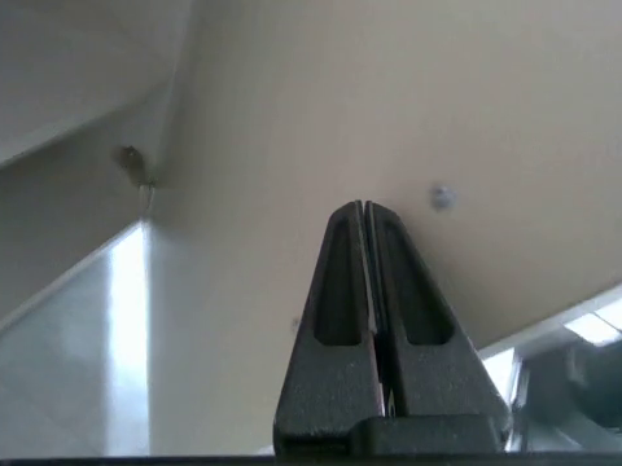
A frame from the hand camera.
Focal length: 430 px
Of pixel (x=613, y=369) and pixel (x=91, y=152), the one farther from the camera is pixel (x=91, y=152).
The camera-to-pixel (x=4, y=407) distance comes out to 56.9 cm.
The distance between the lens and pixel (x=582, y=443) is 36.6 cm.
